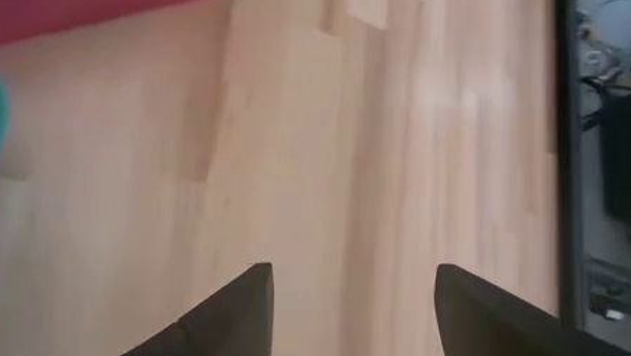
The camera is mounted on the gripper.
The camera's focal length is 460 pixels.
How much extra depth does the point at (328,245) have over the point at (27,245), in inches? -> around 3.8 inches
How much extra depth does the point at (350,113) have over the point at (196,59), in inches? -> around 2.4 inches
How much extra depth does the point at (92,165) have over the point at (463,284), in inches? -> around 6.3 inches
i need the depth for the point at (610,62)
I need it in inches. -> around 104.5 inches
distance the point at (463,284) and the point at (610,62)
I need it in inches. -> around 123.8 inches
Based on this photo, what's the distance between the point at (92,165) and the point at (350,113), in inches? -> around 7.4 inches
